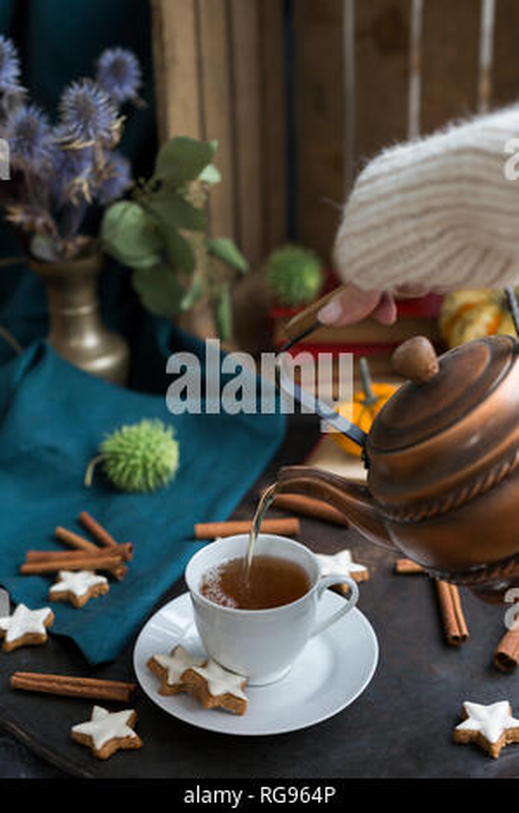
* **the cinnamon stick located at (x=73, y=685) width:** 1.1 cm.
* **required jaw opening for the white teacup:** 9.0 cm.
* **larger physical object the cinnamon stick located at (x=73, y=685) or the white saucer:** The white saucer.
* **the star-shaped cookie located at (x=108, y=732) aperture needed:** 3.6 cm.
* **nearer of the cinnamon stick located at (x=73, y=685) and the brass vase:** The cinnamon stick.
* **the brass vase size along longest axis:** 11.7 cm.
